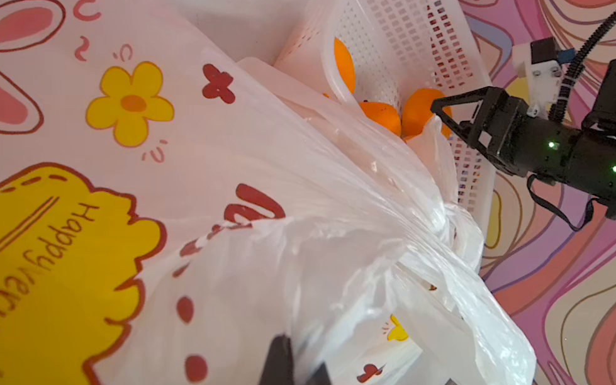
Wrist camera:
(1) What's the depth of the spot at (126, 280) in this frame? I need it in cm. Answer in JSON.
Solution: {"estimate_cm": 15.5}
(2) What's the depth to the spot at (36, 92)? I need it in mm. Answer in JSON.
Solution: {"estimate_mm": 166}
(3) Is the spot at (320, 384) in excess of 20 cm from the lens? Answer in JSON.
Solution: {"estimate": false}
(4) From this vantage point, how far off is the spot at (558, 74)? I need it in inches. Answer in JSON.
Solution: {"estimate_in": 19.4}
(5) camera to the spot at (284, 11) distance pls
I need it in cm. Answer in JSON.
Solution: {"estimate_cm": 42.1}
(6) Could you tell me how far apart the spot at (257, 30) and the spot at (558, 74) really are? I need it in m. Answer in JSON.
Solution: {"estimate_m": 0.355}
